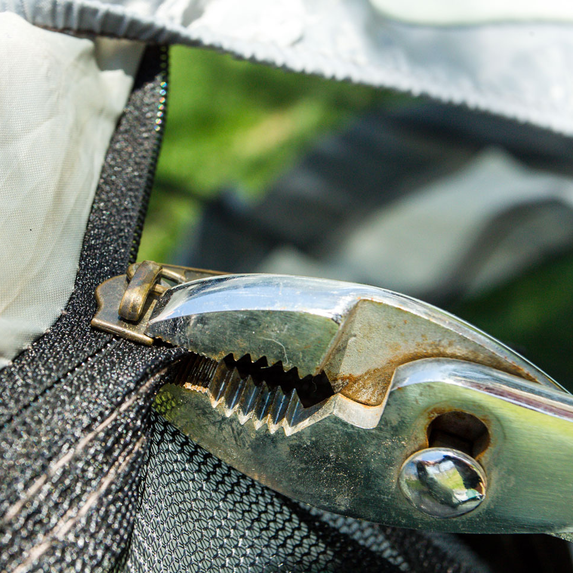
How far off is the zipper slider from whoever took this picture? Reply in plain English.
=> It's 0.09 meters away.
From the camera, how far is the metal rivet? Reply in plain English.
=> About 0.08 meters.
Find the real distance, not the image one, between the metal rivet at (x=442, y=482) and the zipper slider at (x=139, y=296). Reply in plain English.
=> ~0.04 meters
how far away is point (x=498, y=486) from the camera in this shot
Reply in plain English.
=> Roughly 0.09 meters from the viewpoint.
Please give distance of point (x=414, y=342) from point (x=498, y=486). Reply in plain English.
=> 0.02 meters
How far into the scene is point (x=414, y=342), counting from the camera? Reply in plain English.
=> Approximately 0.08 meters.
